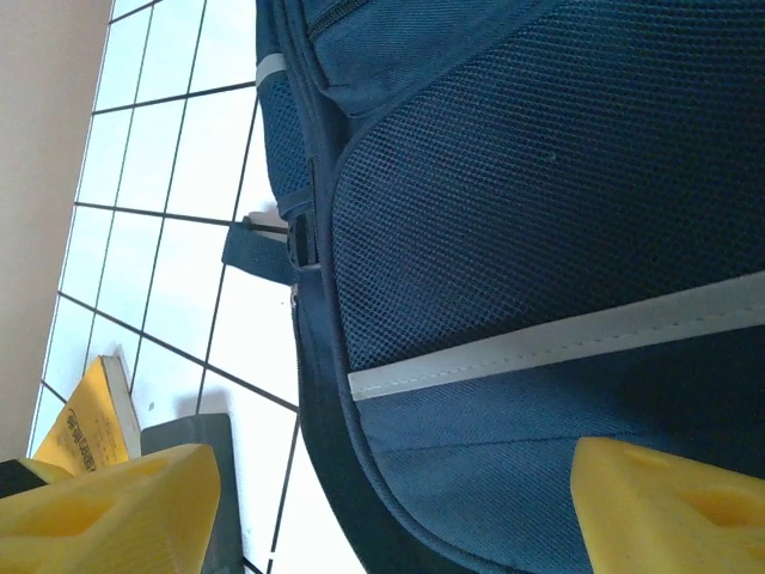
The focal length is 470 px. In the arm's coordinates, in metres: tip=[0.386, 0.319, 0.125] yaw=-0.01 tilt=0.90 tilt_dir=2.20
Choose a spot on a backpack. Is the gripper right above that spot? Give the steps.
Backpack: pixel (466, 323)
Going straight down, the gripper lands at: (485, 447)
Error right in the image ≈ -0.003 m
Error up in the image ≈ 0.033 m
Image right, in the arm's axes = (cos(yaw), sin(yaw)) = (cos(-0.01), sin(-0.01)) = (1.000, -0.010)
Image up, in the arm's axes = (-sin(yaw), cos(yaw)) = (0.010, 1.000)
Move = error right × image right + error up × image up = -0.003 × (1.000, -0.010) + 0.033 × (0.010, 1.000) = (-0.003, 0.033) m
Goal = tip + move = (0.386, 0.319) + (-0.003, 0.033) = (0.383, 0.352) m
Distance to move = √((-0.003)² + 0.033²) = 0.033 m
Lined up (within 0.02 m)? 0.033 ≥ 0.02, so no
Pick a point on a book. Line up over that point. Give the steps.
Book: pixel (93, 435)
Going straight down, the gripper lands at: (485, 447)
Error right in the image ≈ -0.387 m
Error up in the image ≈ -0.015 m (as if seen from straight overhead; perspective puts the point's pixel above the landing spot)
Image right, in the arm's axes = (cos(yaw), sin(yaw)) = (cos(-0.01), sin(-0.01)) = (1.000, -0.010)
Image up, in the arm's axes = (-sin(yaw), cos(yaw)) = (0.010, 1.000)
Move = error right × image right + error up × image up = -0.387 × (1.000, -0.010) + (-0.015) × (0.010, 1.000) = (-0.387, -0.011) m
Goal = tip + move = (0.386, 0.319) + (-0.387, -0.011) = (-0.001, 0.308) m
Distance to move = √((-0.387)² + (-0.011)²) = 0.387 m
Already lined up (within 0.02 m)? 0.387 ≥ 0.02, so no
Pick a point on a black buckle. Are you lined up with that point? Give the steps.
Black buckle: pixel (301, 236)
Going straight down, the gripper lands at: (485, 447)
Error right in the image ≈ -0.106 m
Error up in the image ≈ 0.091 m
Image right, in the arm's axes = (cos(yaw), sin(yaw)) = (cos(-0.01), sin(-0.01)) = (1.000, -0.010)
Image up, in the arm's axes = (-sin(yaw), cos(yaw)) = (0.010, 1.000)
Move = error right × image right + error up × image up = -0.106 × (1.000, -0.010) + 0.091 × (0.010, 1.000) = (-0.105, 0.092) m
Goal = tip + move = (0.386, 0.319) + (-0.105, 0.092) = (0.281, 0.411) m
Distance to move = √((-0.105)² + 0.092²) = 0.140 m
Lined up (within 0.02 m)? 0.140 ≥ 0.02, so no
